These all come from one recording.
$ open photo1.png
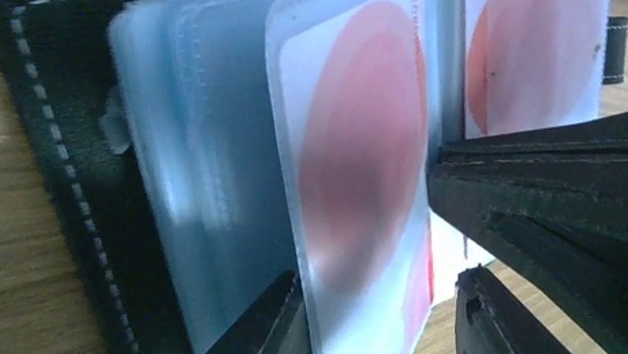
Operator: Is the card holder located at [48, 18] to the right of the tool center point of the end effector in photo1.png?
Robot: Nope.
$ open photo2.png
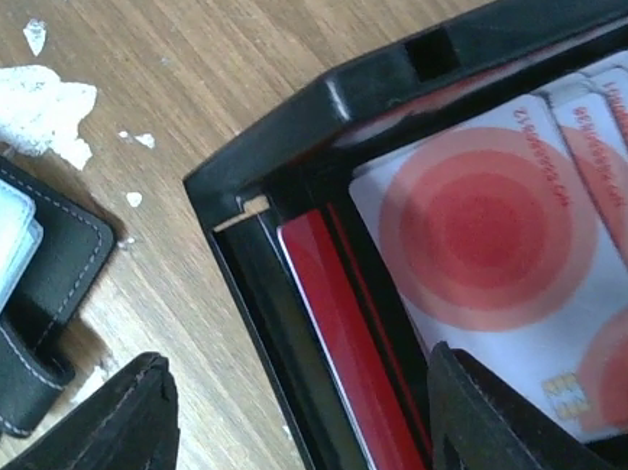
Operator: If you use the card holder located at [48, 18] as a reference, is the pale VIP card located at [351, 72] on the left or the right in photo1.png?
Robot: Right.
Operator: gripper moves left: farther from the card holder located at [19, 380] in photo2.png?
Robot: Nope.
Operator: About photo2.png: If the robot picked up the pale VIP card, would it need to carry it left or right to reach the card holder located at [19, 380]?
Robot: Left.
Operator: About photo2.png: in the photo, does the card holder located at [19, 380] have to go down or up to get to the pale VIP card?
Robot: Up.
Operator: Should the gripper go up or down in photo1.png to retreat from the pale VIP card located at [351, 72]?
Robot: Down.
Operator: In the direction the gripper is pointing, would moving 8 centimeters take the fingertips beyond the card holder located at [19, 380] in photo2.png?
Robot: Yep.
